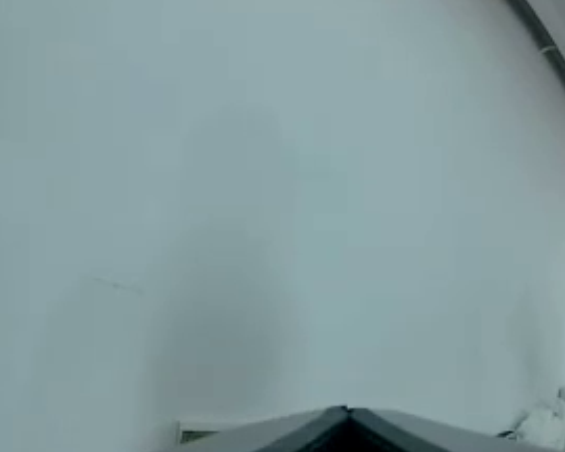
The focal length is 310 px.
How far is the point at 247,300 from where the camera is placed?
1.969 ft

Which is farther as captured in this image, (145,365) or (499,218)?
(499,218)

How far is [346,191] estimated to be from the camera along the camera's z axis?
2.338ft

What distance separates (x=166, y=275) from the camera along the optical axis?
1.787 feet

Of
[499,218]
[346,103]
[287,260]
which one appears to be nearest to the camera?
[287,260]

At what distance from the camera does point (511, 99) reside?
1132mm

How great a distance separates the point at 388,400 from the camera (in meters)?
0.725

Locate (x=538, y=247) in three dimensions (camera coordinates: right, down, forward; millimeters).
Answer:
(1174, 86, 1160)

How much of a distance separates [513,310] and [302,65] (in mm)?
1187

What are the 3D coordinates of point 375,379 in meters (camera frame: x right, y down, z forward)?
(0.224, 0.387, 0.711)

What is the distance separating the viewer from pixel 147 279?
53.1 cm

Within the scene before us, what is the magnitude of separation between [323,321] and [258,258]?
202 millimetres

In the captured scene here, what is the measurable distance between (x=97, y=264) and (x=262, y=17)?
0.603m

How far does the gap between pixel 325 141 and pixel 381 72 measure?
0.983 ft

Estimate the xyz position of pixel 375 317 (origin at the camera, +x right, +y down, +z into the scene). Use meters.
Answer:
(0.223, 0.223, 0.725)

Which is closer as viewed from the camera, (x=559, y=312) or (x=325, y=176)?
(x=325, y=176)

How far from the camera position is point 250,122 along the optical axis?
630mm

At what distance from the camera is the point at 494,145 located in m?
1.025

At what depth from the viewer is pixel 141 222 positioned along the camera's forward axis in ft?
1.759

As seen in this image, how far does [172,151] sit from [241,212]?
6.58 inches

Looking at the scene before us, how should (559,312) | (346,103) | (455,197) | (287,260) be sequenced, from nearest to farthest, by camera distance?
(287,260) < (346,103) < (455,197) < (559,312)

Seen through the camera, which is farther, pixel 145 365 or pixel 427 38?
pixel 427 38

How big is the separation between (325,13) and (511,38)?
1193mm
